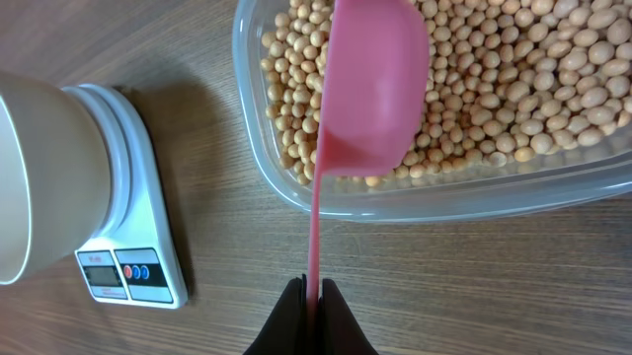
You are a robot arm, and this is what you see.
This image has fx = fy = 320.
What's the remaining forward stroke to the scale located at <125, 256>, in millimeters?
172 mm
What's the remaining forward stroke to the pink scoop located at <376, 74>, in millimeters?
39 mm
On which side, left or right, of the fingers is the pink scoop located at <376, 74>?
Right
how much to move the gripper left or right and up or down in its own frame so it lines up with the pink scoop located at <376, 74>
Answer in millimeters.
21 mm to the right, 58 mm up
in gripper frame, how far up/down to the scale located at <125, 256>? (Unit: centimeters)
12.5 cm down
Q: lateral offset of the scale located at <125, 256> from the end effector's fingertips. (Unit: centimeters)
18.0 cm to the left
